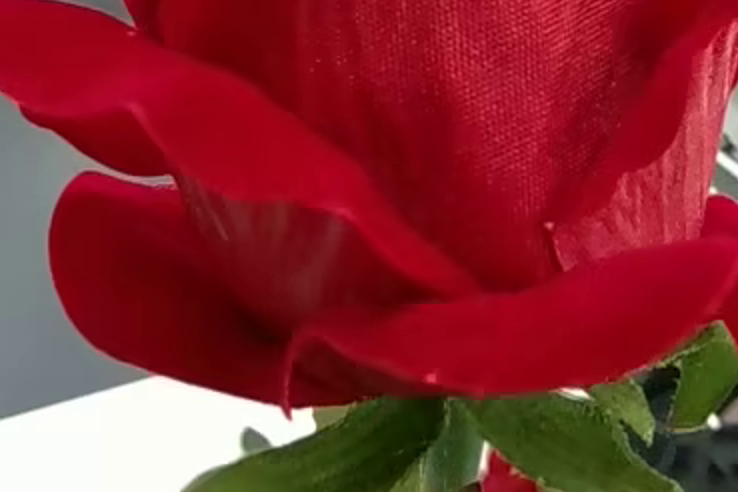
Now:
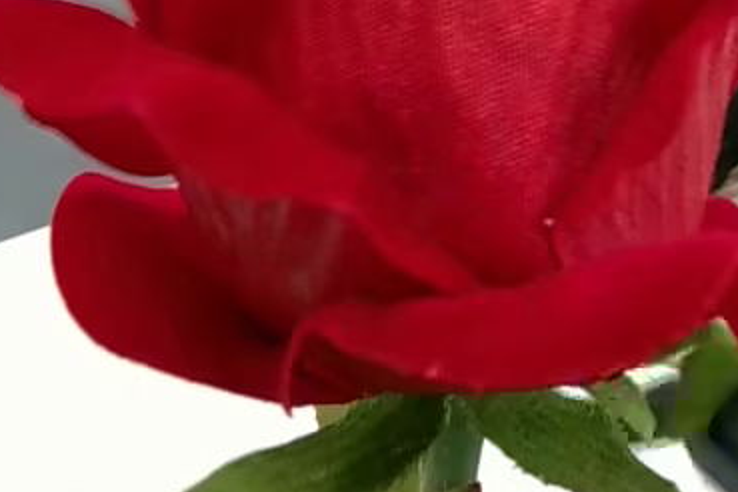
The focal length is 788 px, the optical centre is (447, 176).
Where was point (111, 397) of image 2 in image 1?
out of view
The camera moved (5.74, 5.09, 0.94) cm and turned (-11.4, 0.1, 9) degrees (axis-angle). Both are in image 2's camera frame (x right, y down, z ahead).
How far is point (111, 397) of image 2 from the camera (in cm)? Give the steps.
Match in image 1: out of view, so can't triangulate
Depth by eye: about 52.1 cm
